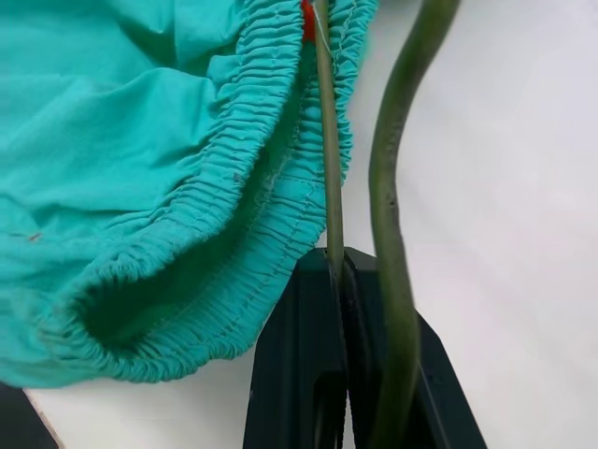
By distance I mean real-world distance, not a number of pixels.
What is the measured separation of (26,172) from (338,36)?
93mm

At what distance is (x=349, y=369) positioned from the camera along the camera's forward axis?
0.068 metres

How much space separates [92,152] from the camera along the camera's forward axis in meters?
0.105

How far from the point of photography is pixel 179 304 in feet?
0.307

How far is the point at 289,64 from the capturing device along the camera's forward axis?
0.297 feet

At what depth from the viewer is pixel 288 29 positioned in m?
0.090

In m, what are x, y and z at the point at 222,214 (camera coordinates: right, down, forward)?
(-0.017, -0.002, 0.085)

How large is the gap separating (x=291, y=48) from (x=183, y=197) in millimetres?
45

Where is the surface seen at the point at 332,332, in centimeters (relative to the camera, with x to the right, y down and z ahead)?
(0.6, 1.8, 6.3)

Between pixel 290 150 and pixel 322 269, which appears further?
pixel 290 150

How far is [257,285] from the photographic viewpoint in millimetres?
98

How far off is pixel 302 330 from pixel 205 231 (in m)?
0.034

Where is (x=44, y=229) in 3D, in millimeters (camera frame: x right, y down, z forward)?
(-66, 1, 96)

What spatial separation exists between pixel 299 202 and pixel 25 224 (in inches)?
2.88

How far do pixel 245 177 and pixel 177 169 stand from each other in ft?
0.070

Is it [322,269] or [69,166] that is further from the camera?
[69,166]

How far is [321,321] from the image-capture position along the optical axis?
2.53 inches

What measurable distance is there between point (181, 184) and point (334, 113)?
40 mm

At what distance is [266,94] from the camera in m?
0.091

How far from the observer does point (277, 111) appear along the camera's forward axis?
91 millimetres
